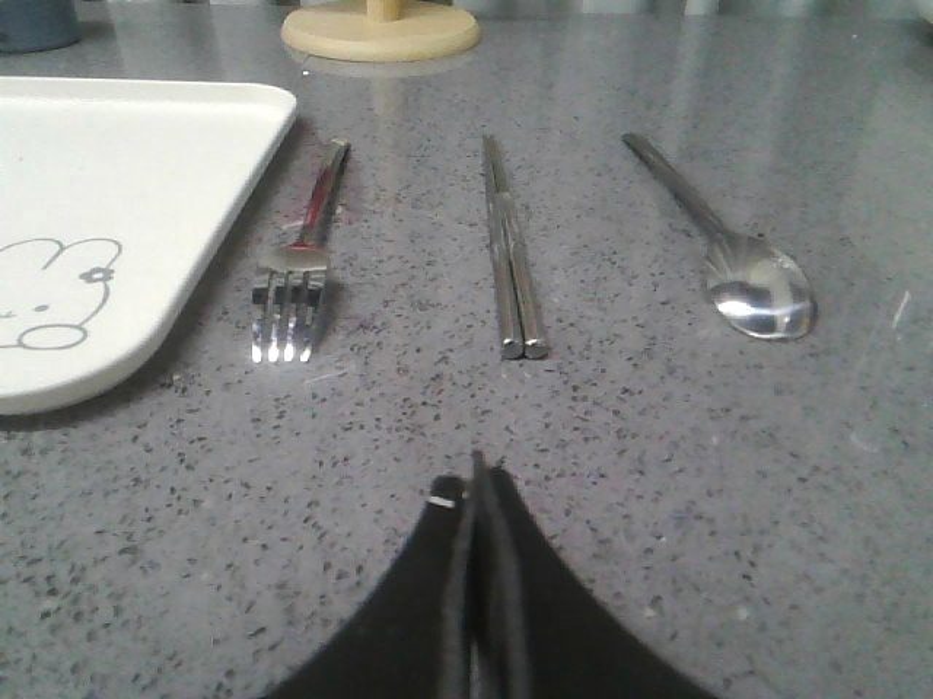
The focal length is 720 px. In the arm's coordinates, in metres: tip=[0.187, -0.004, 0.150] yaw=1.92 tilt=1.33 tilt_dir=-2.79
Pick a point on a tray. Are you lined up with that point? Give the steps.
Tray: pixel (127, 175)
Going straight down, the gripper lands at: (487, 683)
Error right in the image ≈ -0.156 m
Error up in the image ≈ 0.235 m
Image right, in the arm's axes = (cos(yaw), sin(yaw)) = (cos(1.92), sin(1.92)) = (-0.342, 0.940)
Image up, in the arm's axes = (-sin(yaw), cos(yaw)) = (-0.940, -0.342)
Move = error right × image right + error up × image up = -0.156 × (-0.342, 0.940) + 0.235 × (-0.940, -0.342) = (-0.168, -0.227) m
Target = tip + move = (0.187, -0.004) + (-0.168, -0.227) = (0.019, -0.231) m
Distance to move = √((-0.168)² + (-0.227)²) = 0.282 m
Lined up (within 0.02 m)? 0.282 ≥ 0.02, so no
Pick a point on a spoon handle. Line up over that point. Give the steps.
Spoon handle: pixel (710, 224)
Going straight down, the gripper lands at: (487, 683)
Error right in the image ≈ 0.098 m
Error up in the image ≈ 0.193 m
Image right, in the arm's axes = (cos(yaw), sin(yaw)) = (cos(1.92), sin(1.92)) = (-0.342, 0.940)
Image up, in the arm's axes = (-sin(yaw), cos(yaw)) = (-0.940, -0.342)
Move = error right × image right + error up × image up = 0.098 × (-0.342, 0.940) + 0.193 × (-0.940, -0.342) = (-0.215, 0.026) m
Target = tip + move = (0.187, -0.004) + (-0.215, 0.026) = (-0.028, 0.022) m
Distance to move = √((-0.215)² + 0.026²) = 0.217 m
Lined up already (within 0.02 m)? 0.217 ≥ 0.02, so no
